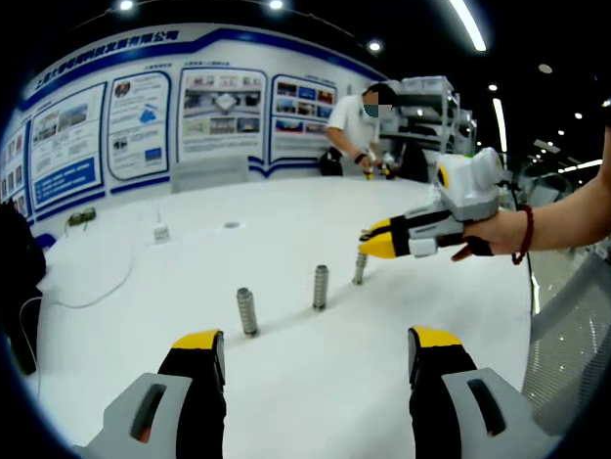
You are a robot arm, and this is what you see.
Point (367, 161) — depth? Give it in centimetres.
~126.6 centimetres
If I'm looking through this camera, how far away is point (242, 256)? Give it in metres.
~0.345 metres
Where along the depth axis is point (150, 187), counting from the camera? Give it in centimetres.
~159.9 centimetres
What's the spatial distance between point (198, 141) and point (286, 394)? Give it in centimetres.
~218.0 centimetres
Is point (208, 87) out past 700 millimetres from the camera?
yep
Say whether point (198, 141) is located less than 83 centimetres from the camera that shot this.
nope
